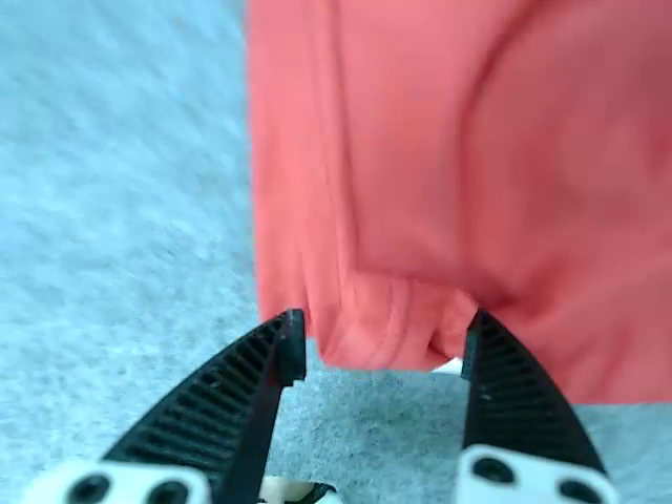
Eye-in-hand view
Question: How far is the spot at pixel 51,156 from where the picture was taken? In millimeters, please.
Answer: about 162 mm

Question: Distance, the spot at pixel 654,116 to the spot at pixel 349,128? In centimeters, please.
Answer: about 8.6 cm

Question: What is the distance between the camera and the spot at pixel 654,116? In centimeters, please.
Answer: about 13.5 cm

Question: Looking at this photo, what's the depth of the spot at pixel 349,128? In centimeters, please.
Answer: about 14.2 cm

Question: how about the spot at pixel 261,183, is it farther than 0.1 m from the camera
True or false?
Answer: true

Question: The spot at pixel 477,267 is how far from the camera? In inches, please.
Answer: about 5.7 in

